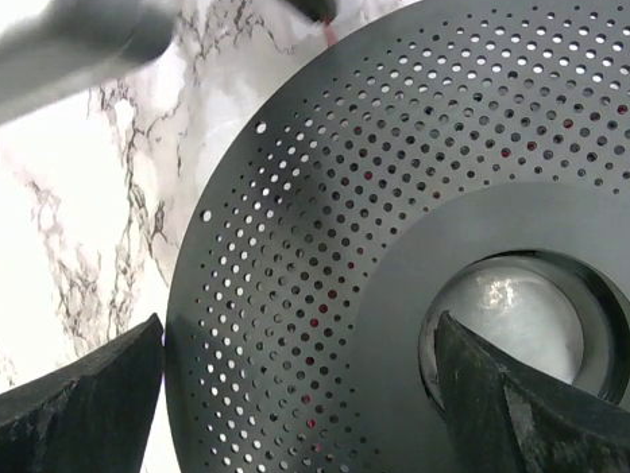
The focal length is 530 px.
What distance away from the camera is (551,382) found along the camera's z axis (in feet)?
0.31

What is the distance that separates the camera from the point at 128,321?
23.0cm

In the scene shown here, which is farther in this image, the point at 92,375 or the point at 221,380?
the point at 221,380

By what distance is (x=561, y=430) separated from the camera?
7.1 cm

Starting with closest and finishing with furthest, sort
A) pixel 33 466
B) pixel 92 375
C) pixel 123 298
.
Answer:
pixel 33 466 < pixel 92 375 < pixel 123 298

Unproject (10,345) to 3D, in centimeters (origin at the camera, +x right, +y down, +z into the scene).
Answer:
(-14.2, 5.1, 24.3)

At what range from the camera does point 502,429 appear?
0.302ft

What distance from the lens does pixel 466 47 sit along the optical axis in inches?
5.60

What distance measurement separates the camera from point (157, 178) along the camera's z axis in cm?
23.6

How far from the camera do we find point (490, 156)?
136mm

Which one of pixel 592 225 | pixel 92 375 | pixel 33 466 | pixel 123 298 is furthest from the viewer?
pixel 123 298

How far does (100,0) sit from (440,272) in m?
0.10

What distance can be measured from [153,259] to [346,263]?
12.1cm

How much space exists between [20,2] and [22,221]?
9.00 inches

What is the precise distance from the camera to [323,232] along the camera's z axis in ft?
0.47

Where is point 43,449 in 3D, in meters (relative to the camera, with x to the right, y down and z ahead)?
(-0.043, 0.033, 0.081)

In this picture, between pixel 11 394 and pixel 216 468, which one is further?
pixel 216 468

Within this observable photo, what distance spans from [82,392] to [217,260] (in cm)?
5.8

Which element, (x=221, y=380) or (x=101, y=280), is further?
(x=101, y=280)

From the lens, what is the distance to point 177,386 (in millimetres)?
145

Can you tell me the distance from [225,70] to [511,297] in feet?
0.51

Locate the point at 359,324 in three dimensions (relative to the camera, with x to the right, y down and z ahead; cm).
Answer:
(1.2, 2.3, 13.7)

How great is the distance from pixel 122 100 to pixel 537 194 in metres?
0.19
